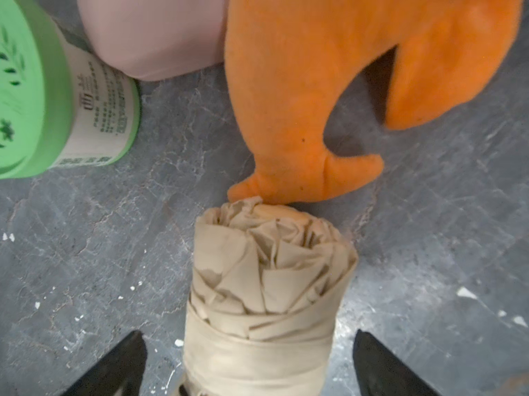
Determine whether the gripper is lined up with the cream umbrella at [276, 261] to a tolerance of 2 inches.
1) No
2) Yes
2) Yes

